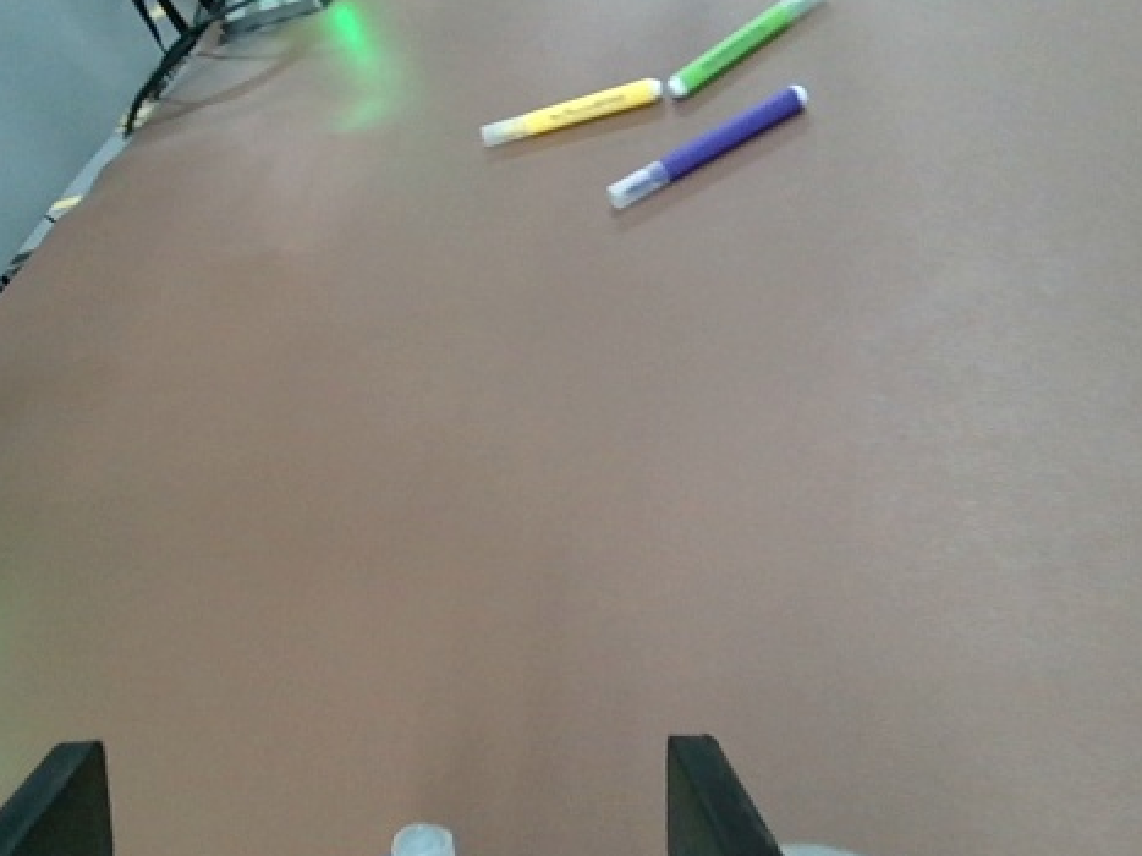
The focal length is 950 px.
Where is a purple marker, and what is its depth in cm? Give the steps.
Location: (778, 108)
Edge pixels: (610, 200), (805, 93)
Span in the image = √((805 - 610)² + (200 - 93)²) = 222 px
Real span ≈ 13.3 cm
Distance = focal length · real span / span in the image = 950 · 13.3 / 222 = 56.9 cm
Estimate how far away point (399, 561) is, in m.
0.45
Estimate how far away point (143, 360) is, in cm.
68.9
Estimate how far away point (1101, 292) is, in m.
0.40
